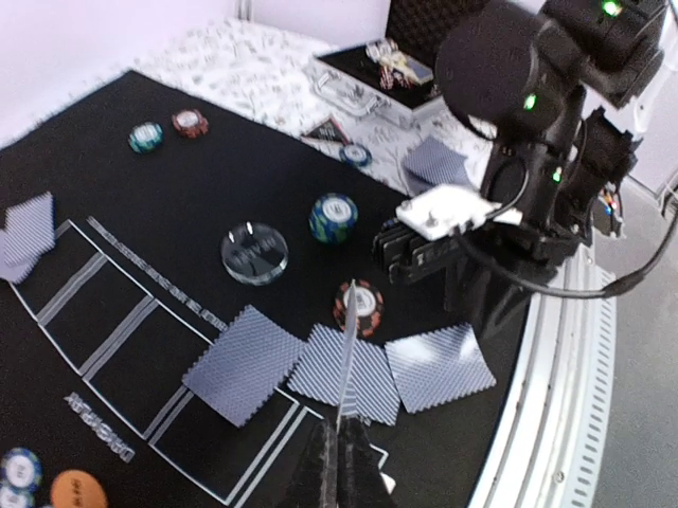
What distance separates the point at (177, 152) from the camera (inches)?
About 15.5 in.
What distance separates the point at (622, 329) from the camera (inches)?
About 13.0 in.
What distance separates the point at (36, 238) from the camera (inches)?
About 11.4 in.
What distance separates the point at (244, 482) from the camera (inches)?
About 8.3 in.
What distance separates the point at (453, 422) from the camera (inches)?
About 10.1 in.
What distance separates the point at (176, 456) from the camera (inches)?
About 8.3 in.
